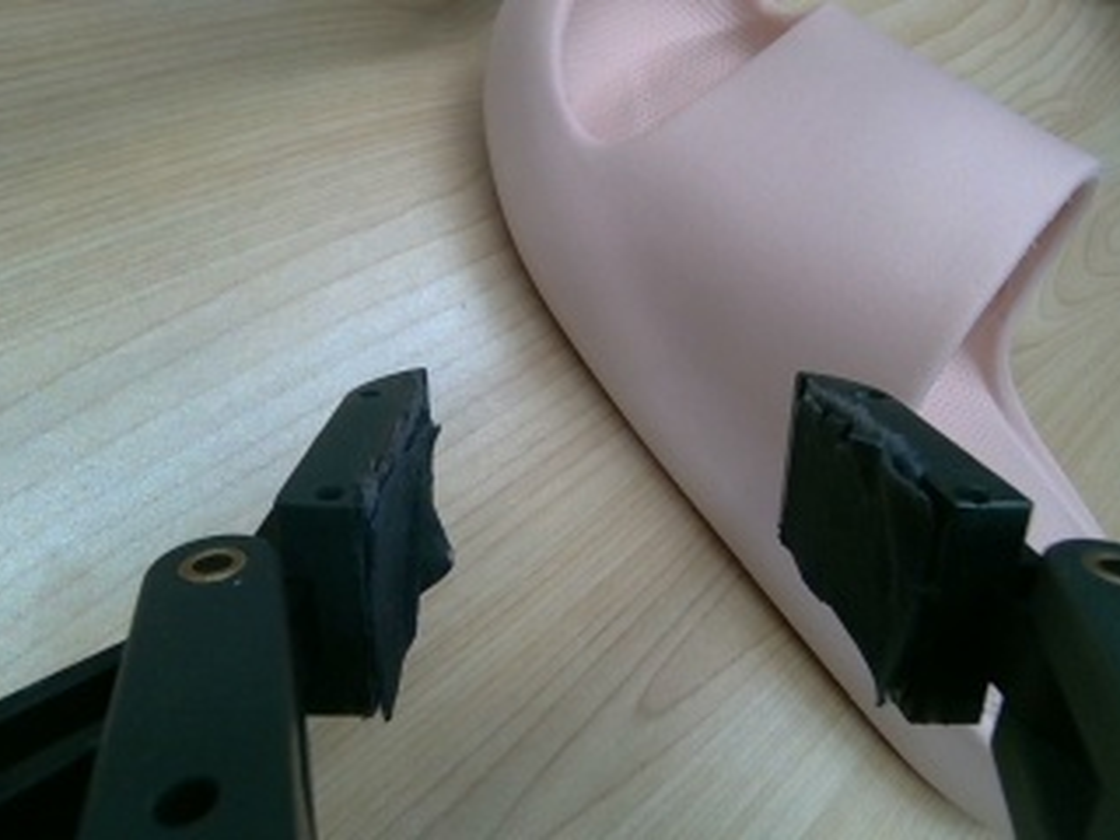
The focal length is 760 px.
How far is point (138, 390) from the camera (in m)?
0.15
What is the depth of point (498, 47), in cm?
18.3
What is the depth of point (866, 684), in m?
0.18
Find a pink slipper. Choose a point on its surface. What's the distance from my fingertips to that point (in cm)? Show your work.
Where the fingertips would meet: pixel (603, 433), depth ≈ 11.2 cm
Pink slipper: pixel (789, 211), depth ≈ 15.2 cm
Forward = object depth - fingertip depth = 15.2 - 11.2 = 4.0 cm
Right of the fingertips ≈ 4.1 cm
Down from the fingertips ≈ -4.4 cm
Total distance = √(forward² + right² + down²) = √(4.0² + 4.1² + (-4.4)²) = 7.2 cm
